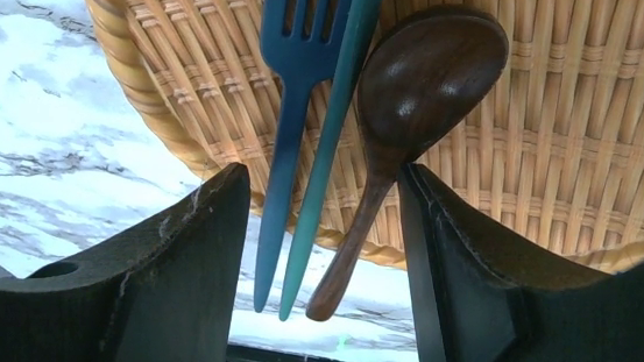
Query: Passing an item from the spot of the blue fork at pixel column 301, row 54 to the spot of the brown spoon at pixel column 438, row 59, which image direction does it move: left or right?
Result: right
Query: To check whether a tray fits between them, you run a ruler from the brown spoon at pixel column 438, row 59 toward the blue fork at pixel column 301, row 54. Which way in the picture does it point, right or left?
Result: left
